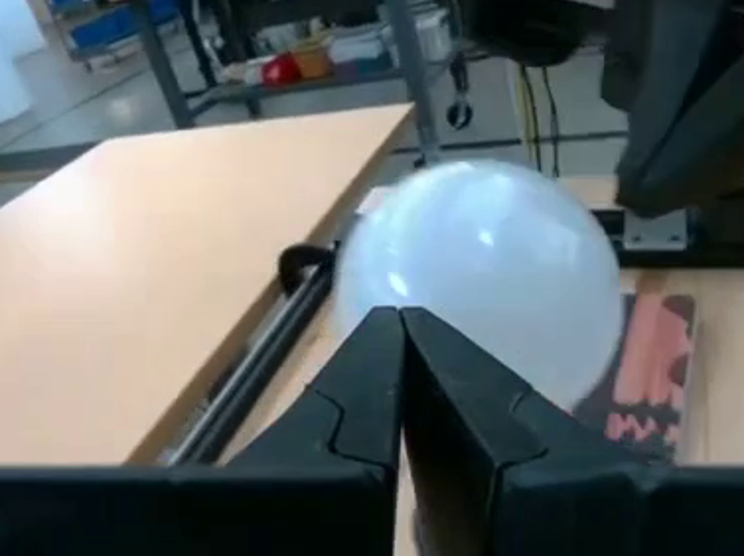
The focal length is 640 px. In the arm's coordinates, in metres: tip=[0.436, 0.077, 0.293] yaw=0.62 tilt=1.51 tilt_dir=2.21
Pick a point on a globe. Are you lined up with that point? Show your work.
Globe: pixel (482, 265)
Where the gripper would land if lowered straight down: below the image
Offset right in the image ≈ 0.017 m
Offset up in the image ≈ 0.021 m
Image right, in the arm's axes = (cos(yaw), sin(yaw)) = (cos(0.62), sin(0.62)) = (0.814, 0.581)
Image up, in the arm's axes = (-sin(yaw), cos(yaw)) = (-0.581, 0.814)
Move = offset right × image right + offset up × image up = 0.017 × (0.814, 0.581) + 0.021 × (-0.581, 0.814) = (0.002, 0.027) m
Goal = tip + move = (0.436, 0.077) + (0.002, 0.027) = (0.438, 0.104) m
Length of the move = √(0.002² + 0.027²) = 0.027 m
Lined up (within 0.02 m)? 0.027 ≥ 0.02, so no
